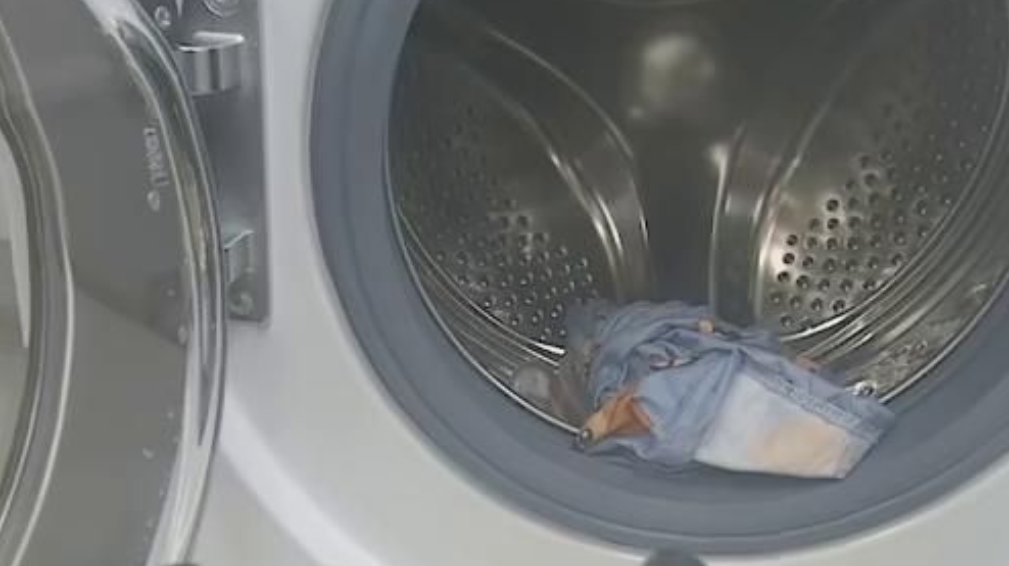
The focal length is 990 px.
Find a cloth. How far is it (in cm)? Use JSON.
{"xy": [693, 385], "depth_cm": 45.0}
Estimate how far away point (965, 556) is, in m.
0.42
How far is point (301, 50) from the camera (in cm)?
36.0
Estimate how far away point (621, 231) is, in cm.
63.5
